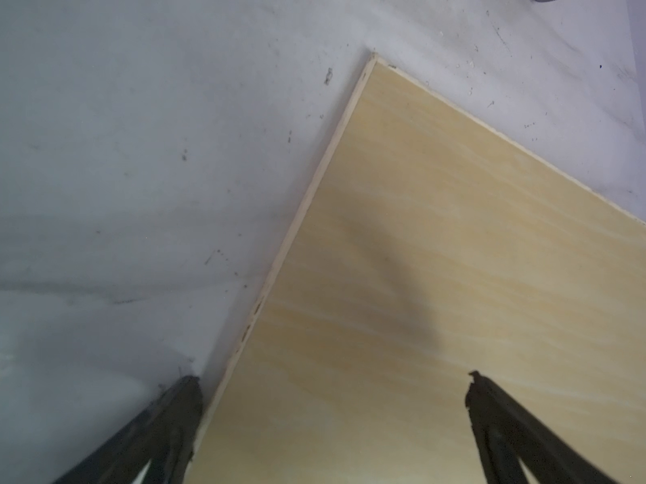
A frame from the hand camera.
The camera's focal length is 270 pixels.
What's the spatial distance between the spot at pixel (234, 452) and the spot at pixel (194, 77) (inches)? 4.9 inches
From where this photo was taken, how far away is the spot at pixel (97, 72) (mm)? 81 millimeters
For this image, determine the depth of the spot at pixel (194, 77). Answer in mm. 92 millimeters
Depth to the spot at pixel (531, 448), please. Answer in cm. 6.5 centimeters
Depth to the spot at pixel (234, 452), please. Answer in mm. 104 millimeters
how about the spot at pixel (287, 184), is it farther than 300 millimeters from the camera no
